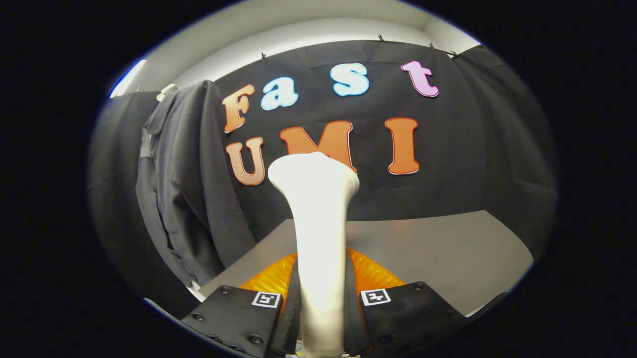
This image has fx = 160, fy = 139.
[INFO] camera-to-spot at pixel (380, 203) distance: 85 cm.
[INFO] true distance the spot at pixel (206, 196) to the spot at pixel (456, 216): 53 cm.
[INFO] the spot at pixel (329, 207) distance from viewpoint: 13 cm.
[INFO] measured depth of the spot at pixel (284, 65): 73 cm.
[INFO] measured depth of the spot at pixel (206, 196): 21 cm.
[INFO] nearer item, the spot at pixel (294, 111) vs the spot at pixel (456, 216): The spot at pixel (456, 216).
